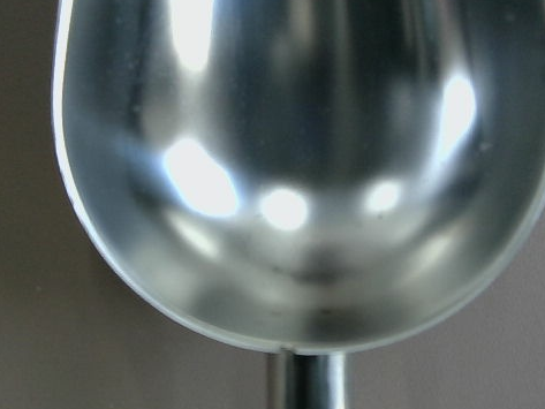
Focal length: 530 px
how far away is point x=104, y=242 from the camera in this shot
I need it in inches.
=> approximately 4.7 inches
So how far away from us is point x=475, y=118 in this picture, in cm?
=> approximately 12.9 centimetres
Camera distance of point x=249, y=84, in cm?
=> approximately 13.0 centimetres
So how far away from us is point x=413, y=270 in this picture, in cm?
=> approximately 12.5 centimetres
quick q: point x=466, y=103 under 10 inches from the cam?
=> yes
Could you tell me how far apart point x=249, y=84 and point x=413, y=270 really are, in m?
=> approximately 0.059 metres
